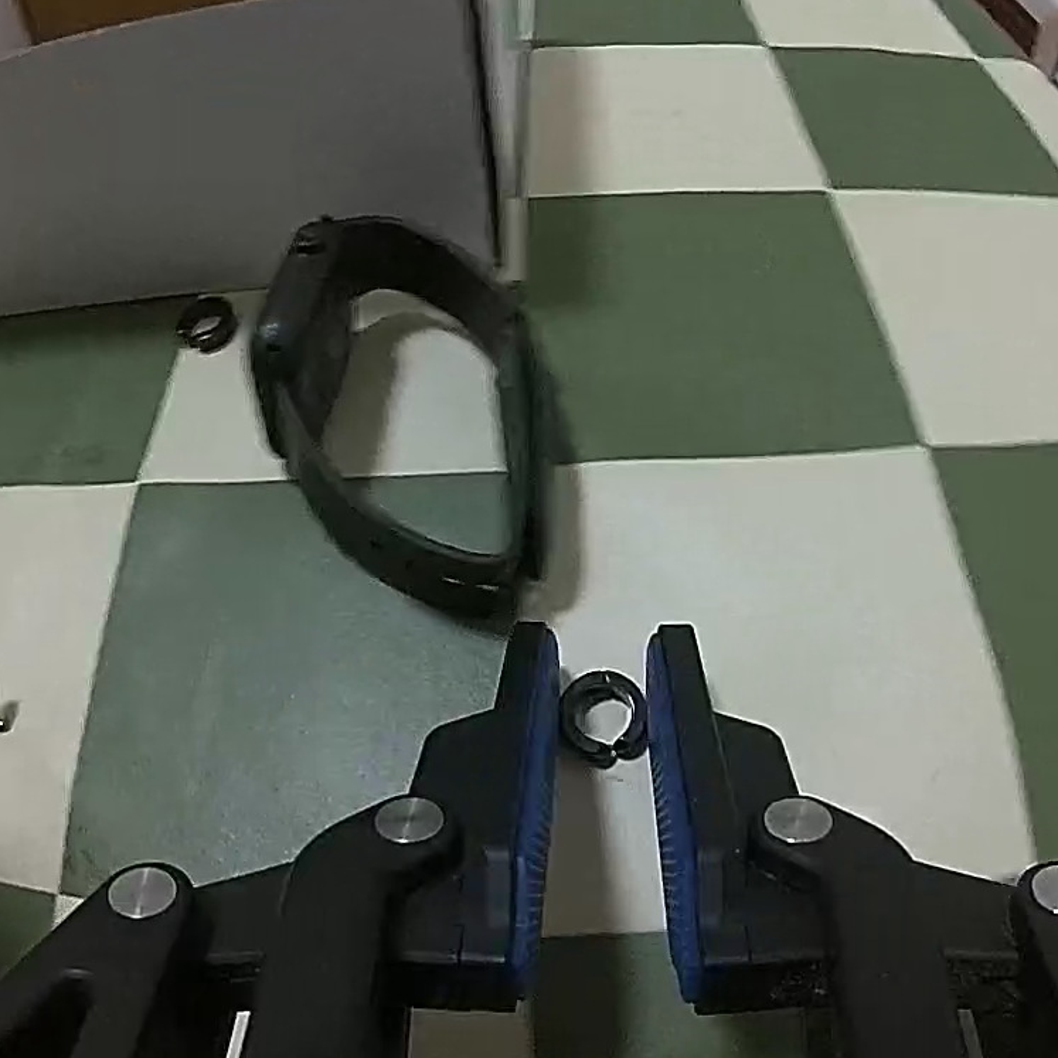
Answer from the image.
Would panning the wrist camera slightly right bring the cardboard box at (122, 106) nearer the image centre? no
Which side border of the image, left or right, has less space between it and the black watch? left
